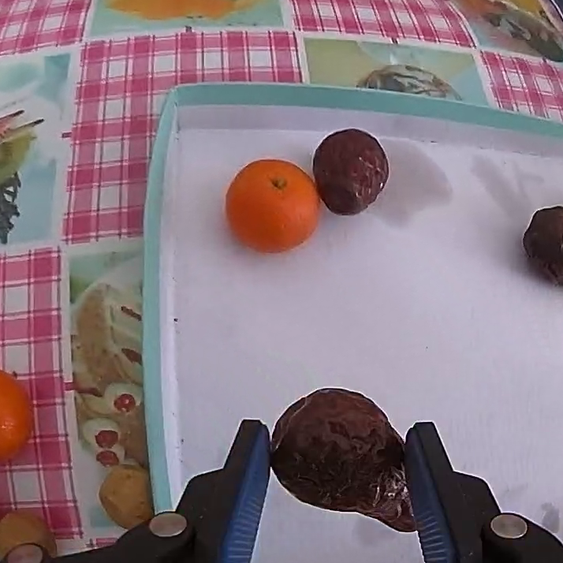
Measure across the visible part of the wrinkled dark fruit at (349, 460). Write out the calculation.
Real span ≈ 2.9 cm
Edge pixels: (335, 510), (367, 399)
Span in the image = √((367 − 335)² + (510 − 399)²) = 116 px
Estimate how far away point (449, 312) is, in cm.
21.6
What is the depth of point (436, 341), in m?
0.210
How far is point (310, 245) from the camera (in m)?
0.209
